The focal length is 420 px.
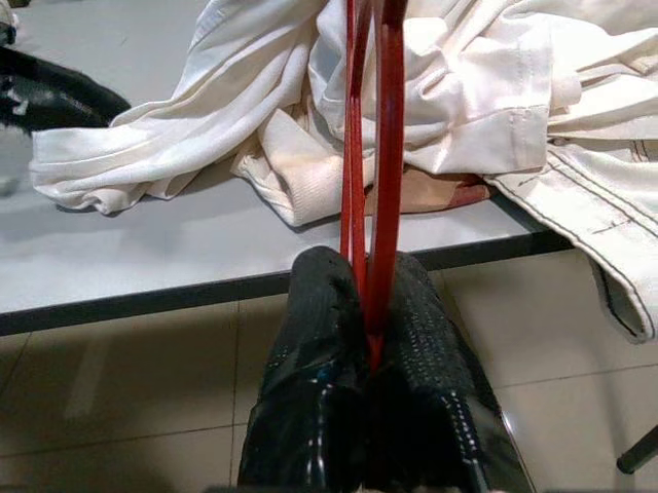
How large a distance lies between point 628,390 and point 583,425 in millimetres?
140

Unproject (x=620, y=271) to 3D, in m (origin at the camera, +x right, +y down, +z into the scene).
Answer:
(0.106, 0.011, 0.149)

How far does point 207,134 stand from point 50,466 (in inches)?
38.07

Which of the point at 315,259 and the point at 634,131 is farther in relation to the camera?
the point at 634,131

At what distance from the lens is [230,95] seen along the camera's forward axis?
0.220 meters

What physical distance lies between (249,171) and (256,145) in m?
0.020

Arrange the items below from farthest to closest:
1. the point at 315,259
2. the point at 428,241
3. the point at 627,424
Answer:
the point at 627,424 → the point at 428,241 → the point at 315,259

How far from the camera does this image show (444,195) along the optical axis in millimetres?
199

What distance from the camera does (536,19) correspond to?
24.7 cm

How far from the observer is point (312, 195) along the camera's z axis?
0.615 feet

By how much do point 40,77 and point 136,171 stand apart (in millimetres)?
83

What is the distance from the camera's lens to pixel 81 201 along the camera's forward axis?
23.0 cm

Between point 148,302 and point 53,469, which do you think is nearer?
point 148,302

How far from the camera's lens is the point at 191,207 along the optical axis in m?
0.224

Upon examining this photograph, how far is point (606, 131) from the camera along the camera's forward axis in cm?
19.2

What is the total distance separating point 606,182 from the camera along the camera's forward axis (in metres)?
0.178

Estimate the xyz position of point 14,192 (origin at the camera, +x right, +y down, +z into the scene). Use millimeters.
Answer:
(-191, -30, 247)
